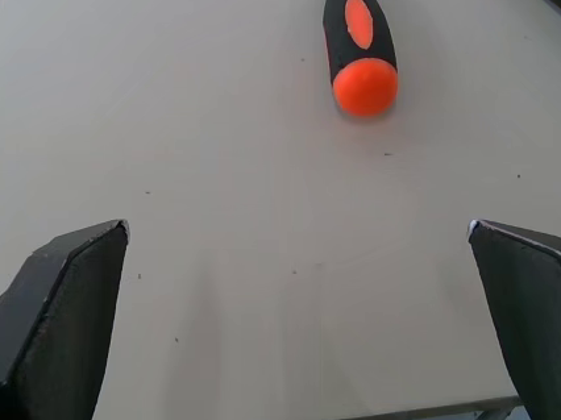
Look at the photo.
the surface at x=92, y=250 depth: 3 inches
the surface at x=386, y=170 z-depth: 7 inches
depth at the surface at x=399, y=96: 7 inches
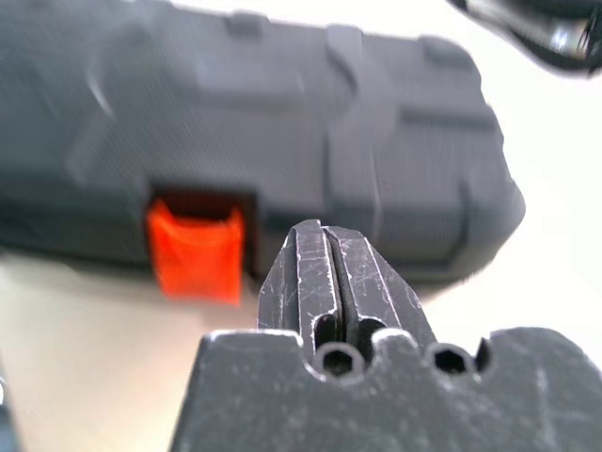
the surface at x=256, y=80 depth: 6 inches
the surface at x=442, y=99 z-depth: 7 inches
depth at the surface at x=279, y=61: 6 inches
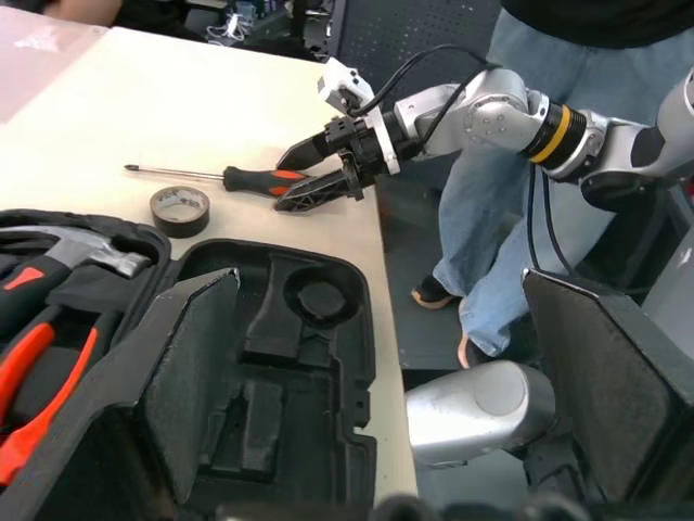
the surface at x=176, y=295 depth: 3 inches
the surface at x=532, y=28 z-depth: 28 inches
depth at the surface at x=458, y=436: 18 inches
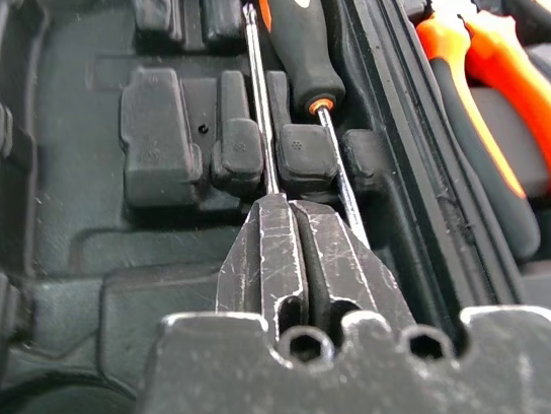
the surface at x=490, y=246 depth: 5 inches
the surface at x=3, y=391 z-depth: 4 inches
depth at the surface at x=400, y=62: 6 inches
